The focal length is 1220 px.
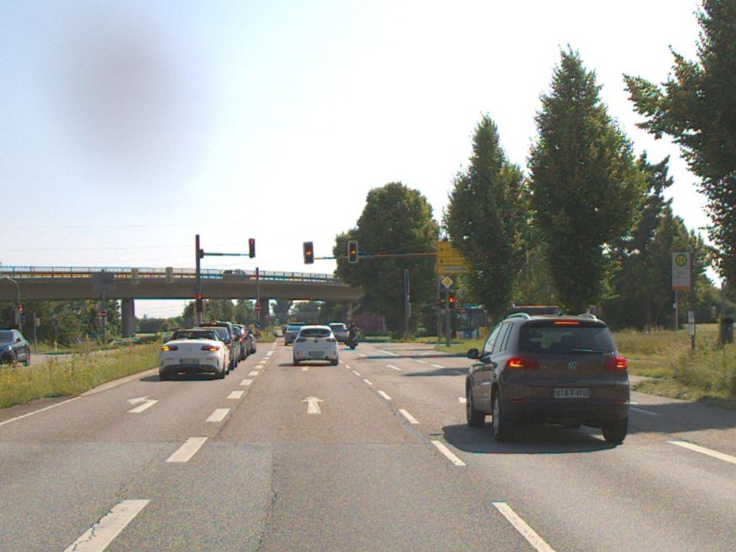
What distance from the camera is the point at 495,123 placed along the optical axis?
6693 cm

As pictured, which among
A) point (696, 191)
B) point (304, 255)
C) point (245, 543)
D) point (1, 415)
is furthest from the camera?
point (304, 255)

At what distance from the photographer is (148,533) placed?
30.1ft

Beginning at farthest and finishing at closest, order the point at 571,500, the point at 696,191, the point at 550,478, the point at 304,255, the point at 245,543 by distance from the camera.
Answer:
the point at 304,255 → the point at 696,191 → the point at 550,478 → the point at 571,500 → the point at 245,543

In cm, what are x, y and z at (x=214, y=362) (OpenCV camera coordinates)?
(-429, 230, 3418)

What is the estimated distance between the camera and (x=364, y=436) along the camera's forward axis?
1740 centimetres

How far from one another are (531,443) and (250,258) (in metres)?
62.0

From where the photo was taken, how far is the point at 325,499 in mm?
10892

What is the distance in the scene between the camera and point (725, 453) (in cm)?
1535

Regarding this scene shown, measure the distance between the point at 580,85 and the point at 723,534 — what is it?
129 feet

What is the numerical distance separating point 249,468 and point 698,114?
17.9 meters

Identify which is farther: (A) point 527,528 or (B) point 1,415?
(B) point 1,415

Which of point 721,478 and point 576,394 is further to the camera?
point 576,394

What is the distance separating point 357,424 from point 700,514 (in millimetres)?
9820

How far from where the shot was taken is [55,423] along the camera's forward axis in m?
19.3

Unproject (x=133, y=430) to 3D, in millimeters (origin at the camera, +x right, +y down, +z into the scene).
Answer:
(-3531, 2213, 18259)

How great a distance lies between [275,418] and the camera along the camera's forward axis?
20601 mm

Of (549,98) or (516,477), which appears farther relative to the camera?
(549,98)

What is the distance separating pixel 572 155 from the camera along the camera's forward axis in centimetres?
4586

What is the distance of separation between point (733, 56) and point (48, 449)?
710 inches

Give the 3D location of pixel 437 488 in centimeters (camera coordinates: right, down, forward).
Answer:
(67, 194, 1162)

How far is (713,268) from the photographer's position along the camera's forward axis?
91.8ft

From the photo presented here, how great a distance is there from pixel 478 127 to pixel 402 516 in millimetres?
57862
